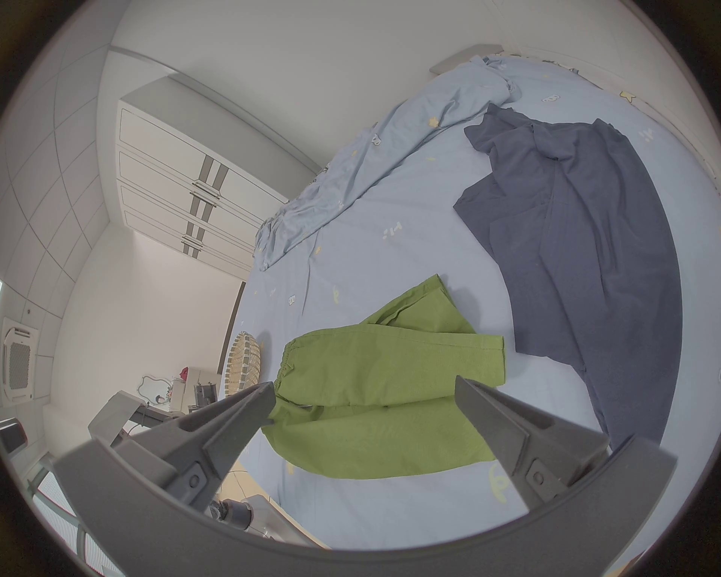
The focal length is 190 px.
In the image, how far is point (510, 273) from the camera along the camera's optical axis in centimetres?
21.6

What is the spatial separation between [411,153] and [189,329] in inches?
142.14

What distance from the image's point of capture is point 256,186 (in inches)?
44.52

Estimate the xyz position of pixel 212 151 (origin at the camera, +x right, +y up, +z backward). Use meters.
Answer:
(-0.907, 0.845, -0.859)

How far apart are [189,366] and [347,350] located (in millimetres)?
3463

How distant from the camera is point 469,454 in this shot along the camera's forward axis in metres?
0.159

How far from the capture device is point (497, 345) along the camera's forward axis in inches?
6.30

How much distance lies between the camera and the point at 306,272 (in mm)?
633

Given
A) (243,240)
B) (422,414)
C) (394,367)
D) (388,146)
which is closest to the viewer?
(422,414)

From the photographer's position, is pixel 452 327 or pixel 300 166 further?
pixel 300 166

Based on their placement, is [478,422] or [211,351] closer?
[478,422]

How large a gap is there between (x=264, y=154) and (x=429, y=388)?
1661 mm

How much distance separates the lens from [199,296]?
102.13 inches

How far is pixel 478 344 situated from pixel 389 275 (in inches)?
8.82

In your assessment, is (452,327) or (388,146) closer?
(452,327)

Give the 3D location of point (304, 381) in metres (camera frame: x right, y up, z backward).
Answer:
(-0.110, -0.186, -0.360)

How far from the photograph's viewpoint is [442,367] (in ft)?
0.672

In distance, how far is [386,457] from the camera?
20.8 cm

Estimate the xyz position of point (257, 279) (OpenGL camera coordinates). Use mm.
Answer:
(-627, 57, -1102)

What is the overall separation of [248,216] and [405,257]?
58.37 inches

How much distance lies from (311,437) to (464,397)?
341 mm

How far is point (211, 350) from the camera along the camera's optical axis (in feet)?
8.681

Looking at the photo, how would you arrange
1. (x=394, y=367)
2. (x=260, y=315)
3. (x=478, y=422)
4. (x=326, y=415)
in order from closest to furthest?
1. (x=478, y=422)
2. (x=394, y=367)
3. (x=326, y=415)
4. (x=260, y=315)
